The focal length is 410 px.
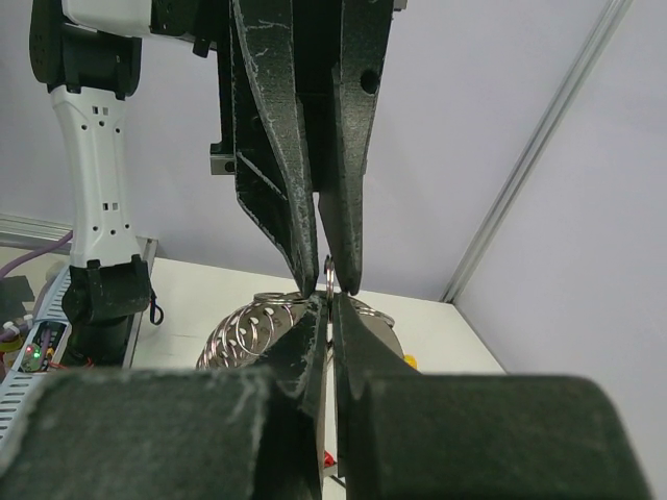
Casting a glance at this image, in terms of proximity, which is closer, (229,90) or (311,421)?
(311,421)

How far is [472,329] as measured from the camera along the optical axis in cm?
97.5

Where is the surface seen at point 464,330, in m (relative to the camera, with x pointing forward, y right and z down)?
(0.932, 0.298, 0.179)

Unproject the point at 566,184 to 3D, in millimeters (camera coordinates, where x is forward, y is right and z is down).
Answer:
(814, 469, -138)

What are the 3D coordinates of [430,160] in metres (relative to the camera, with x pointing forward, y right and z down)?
(0.859, 0.203, -0.195)

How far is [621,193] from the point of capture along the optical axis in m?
0.712

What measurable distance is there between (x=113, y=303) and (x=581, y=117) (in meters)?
0.892

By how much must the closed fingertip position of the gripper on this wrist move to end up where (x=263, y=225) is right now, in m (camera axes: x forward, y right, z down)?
(0.025, -0.029, -0.029)

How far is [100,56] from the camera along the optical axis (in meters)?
0.422

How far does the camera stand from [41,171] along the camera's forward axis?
688mm

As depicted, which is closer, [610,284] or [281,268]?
[610,284]

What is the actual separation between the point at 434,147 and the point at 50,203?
74.0 centimetres

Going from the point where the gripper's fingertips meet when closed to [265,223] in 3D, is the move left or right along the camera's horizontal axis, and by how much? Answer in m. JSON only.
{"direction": "left", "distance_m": 0.029}

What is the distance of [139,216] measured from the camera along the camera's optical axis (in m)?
0.770

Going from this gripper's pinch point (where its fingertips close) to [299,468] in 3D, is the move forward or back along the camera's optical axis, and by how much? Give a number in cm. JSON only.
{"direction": "back", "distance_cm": 9.4}

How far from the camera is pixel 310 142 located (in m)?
0.185

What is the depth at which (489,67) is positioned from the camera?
2.563 feet

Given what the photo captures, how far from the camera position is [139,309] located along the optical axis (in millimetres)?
492

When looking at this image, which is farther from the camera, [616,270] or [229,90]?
[616,270]

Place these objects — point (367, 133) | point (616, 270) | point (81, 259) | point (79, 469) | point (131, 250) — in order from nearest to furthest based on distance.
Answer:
point (79, 469), point (367, 133), point (81, 259), point (131, 250), point (616, 270)

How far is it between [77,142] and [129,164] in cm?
31.0

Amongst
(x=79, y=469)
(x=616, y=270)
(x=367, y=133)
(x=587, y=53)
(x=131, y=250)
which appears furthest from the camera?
(x=587, y=53)

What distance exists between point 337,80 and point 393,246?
81.7 cm

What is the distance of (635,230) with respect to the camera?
2.232ft

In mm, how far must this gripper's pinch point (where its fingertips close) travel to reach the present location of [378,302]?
766

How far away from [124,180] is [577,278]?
2.539 ft

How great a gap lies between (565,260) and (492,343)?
0.820ft
